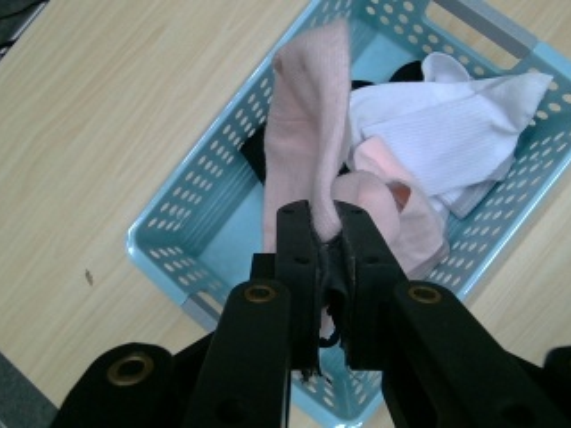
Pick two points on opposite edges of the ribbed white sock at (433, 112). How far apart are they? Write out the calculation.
Physical size ≈ 11.9 cm
Opposite edges: (378, 85), (512, 152)
Apparent size = √((512 − 378)² + (152 − 85)²) = 150 px
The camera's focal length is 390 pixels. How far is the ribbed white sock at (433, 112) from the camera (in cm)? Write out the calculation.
Distance = focal length × physical size ÷ apparent size = 390 × 11.9 ÷ 150 = 30.9 cm
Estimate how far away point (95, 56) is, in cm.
38.0
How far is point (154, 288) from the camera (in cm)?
36.0
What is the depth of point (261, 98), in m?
0.309
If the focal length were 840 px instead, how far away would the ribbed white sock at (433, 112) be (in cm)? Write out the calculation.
Distance = focal length × physical size ÷ apparent size = 840 × 11.9 ÷ 150 = 66.6 cm
